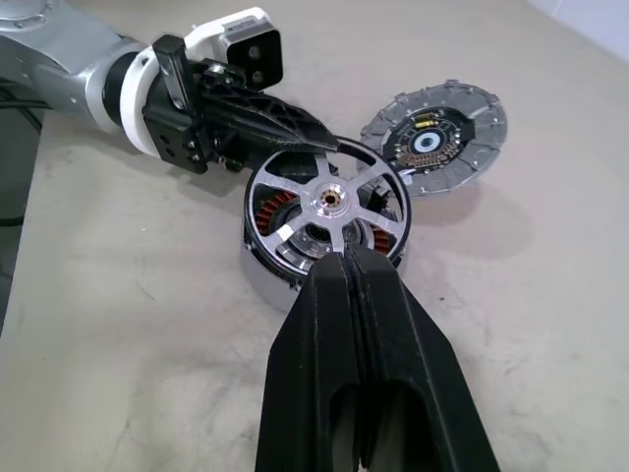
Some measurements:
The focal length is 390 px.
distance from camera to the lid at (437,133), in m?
0.242 meters
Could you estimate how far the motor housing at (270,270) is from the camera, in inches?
7.6 inches
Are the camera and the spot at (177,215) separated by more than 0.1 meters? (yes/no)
Yes
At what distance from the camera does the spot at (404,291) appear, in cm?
7.4 centimeters
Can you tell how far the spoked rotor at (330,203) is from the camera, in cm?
19.6 centimeters
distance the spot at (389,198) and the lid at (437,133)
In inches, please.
2.5 inches
